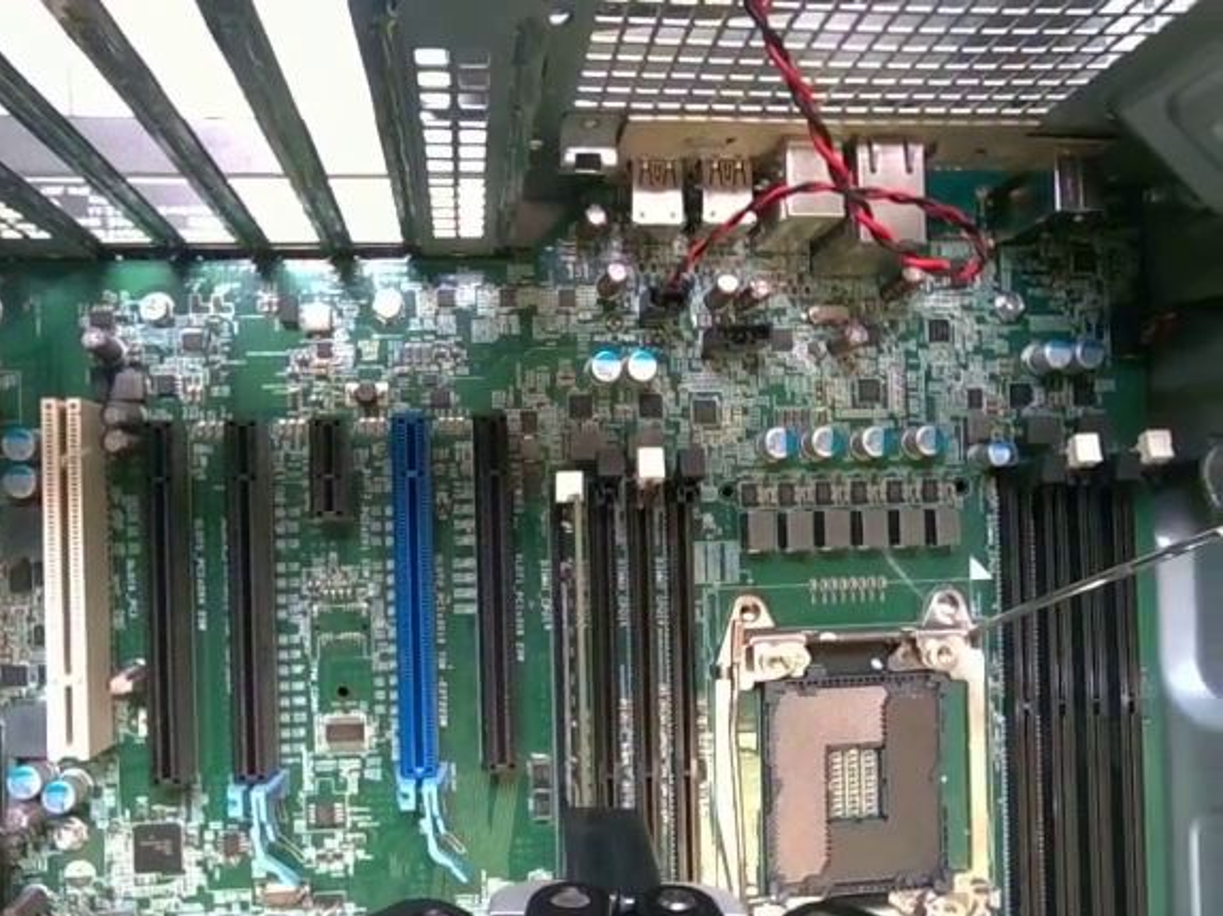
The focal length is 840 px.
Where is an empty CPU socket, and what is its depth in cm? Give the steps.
Location: (857, 767)
Edge pixels: (849, 676), (855, 891)
Apparent span = √((855 − 849)² + (891 − 676)²) = 215 px
Actual span ≈ 5.8 cm
Depth = focal length × actual span / apparent span = 840 × 5.8 / 215 = 22.7 cm
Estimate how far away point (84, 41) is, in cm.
12.2
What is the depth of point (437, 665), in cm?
21.9
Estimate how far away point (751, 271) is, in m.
0.228
